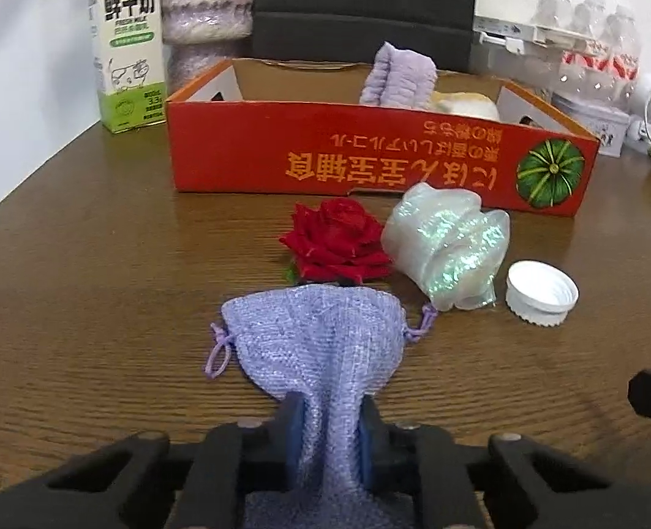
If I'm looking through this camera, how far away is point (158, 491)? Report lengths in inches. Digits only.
3.1
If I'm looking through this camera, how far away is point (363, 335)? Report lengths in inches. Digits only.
6.8
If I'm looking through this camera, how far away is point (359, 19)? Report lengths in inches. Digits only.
18.7
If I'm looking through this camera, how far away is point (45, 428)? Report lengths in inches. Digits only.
6.0
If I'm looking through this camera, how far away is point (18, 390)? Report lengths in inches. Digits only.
6.6
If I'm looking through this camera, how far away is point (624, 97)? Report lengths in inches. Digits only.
22.4
